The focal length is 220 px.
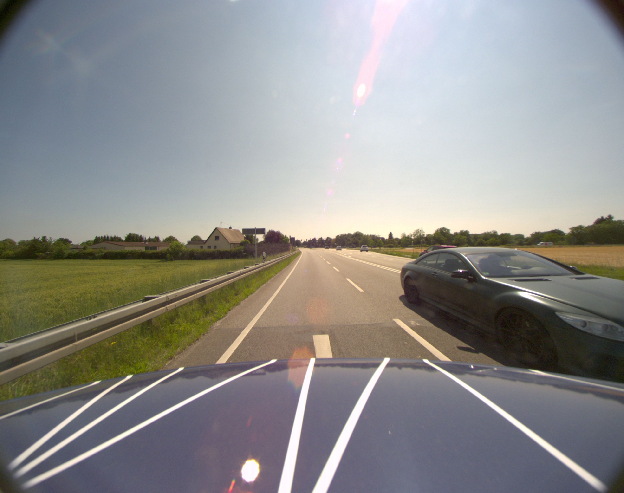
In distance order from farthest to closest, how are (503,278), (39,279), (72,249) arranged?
1. (72,249)
2. (39,279)
3. (503,278)

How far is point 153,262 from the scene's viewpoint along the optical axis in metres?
40.8

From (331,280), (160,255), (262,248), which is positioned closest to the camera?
(331,280)

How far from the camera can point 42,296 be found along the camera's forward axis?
36.2ft

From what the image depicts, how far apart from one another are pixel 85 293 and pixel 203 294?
10.1m

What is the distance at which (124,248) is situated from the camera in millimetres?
59985

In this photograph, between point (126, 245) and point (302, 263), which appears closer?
point (302, 263)

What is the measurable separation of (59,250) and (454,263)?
3187 inches

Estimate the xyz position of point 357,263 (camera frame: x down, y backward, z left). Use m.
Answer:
(1.31, -19.42, -3.96)

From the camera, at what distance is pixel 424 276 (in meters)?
4.83

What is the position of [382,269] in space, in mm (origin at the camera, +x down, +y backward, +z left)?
(1368, -14477, -4547)

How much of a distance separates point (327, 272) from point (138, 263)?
39.4 metres

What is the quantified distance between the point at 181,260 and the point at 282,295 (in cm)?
4207

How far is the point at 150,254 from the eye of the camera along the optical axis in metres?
47.1

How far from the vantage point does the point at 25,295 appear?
12549mm

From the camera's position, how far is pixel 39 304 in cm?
870

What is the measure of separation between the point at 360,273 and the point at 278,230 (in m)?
56.3

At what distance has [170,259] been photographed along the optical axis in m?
44.5

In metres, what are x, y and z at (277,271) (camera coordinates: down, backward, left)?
(1.48, -14.10, 2.26)

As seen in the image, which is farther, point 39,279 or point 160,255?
point 160,255

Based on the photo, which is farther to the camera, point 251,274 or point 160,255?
point 160,255

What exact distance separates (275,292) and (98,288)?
11126 millimetres

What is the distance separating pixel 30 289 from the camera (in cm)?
1391
